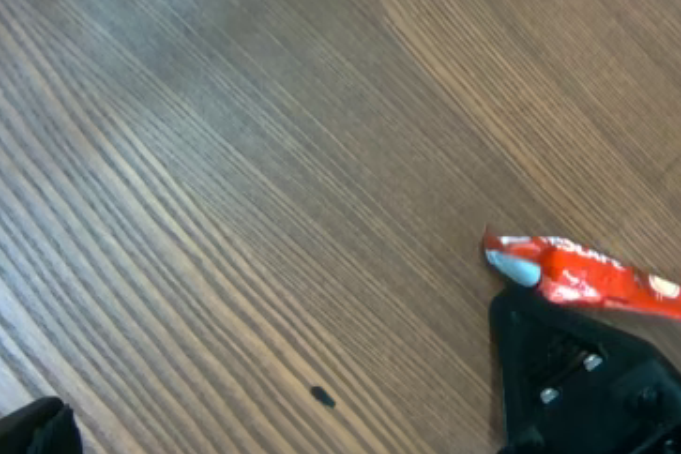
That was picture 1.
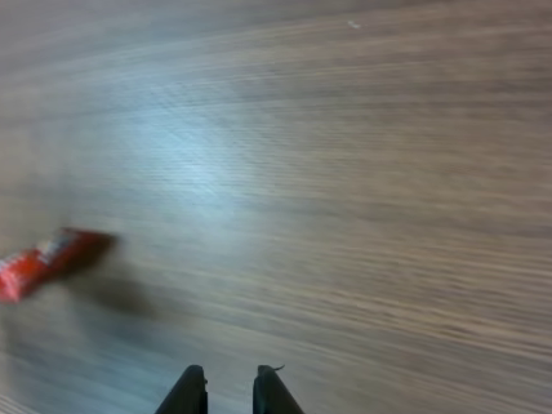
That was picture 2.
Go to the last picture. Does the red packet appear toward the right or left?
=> left
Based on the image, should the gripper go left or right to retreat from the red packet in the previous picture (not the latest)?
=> left
